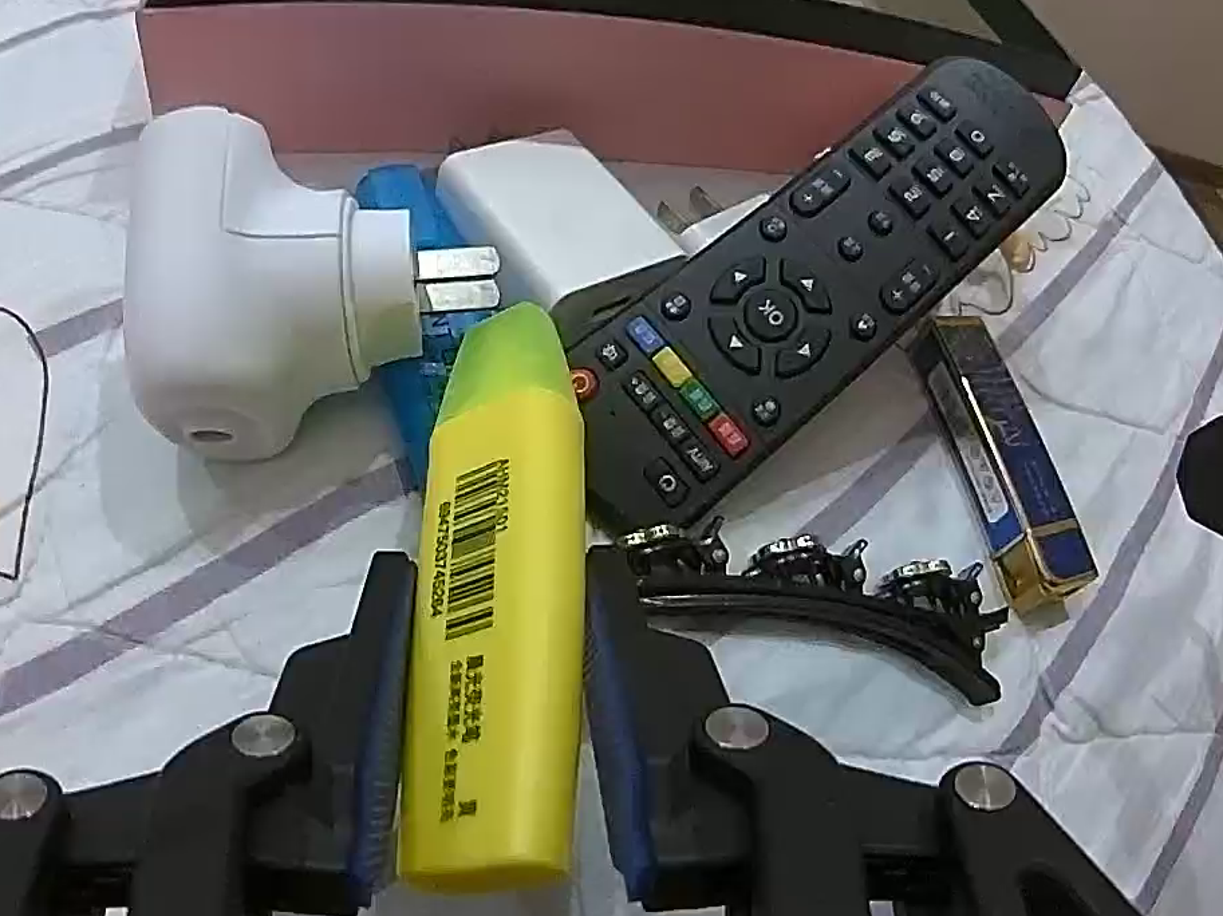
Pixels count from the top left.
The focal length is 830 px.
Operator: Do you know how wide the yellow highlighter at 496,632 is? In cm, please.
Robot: about 2.2 centimetres
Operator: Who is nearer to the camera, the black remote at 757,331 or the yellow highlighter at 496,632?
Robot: the yellow highlighter
